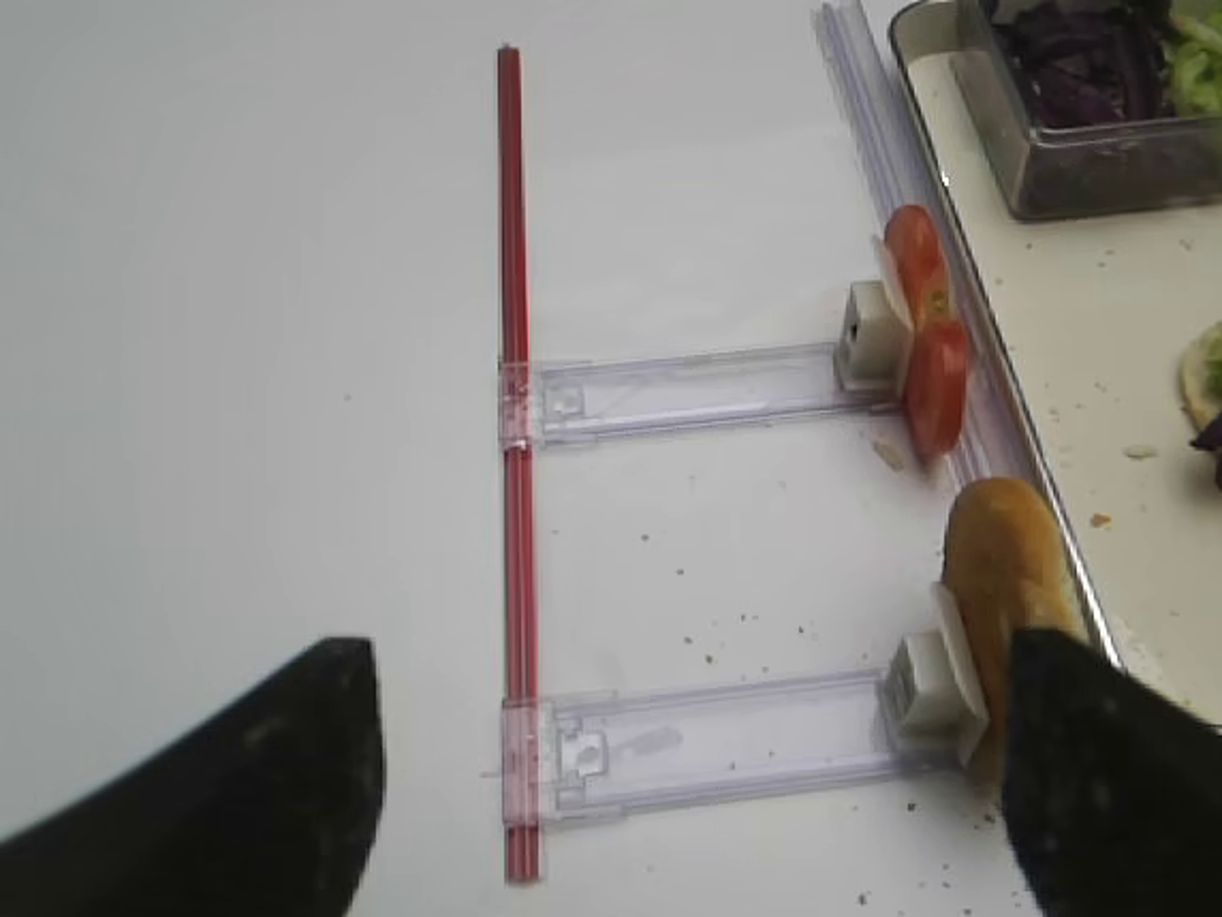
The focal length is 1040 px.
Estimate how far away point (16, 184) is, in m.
0.48
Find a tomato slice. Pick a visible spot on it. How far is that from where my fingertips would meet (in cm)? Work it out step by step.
Where the fingertips would meet: at (694, 705), depth: about 12.1 cm
Tomato slice: at (936, 375), depth: about 35.0 cm
Ahead = object depth - fingertip depth = 35.0 - 12.1 = 22.9 cm
Right of the fingertips: about 8.3 cm
Down from the fingertips: about -5.8 cm
Total distance = sqrt(ahead^2 + right^2 + down^2) = sqrt(22.9^2 + 8.3^2 + (-5.8)^2) = 25.0 cm
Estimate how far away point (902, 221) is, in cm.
37.7
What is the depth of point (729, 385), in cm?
41.0
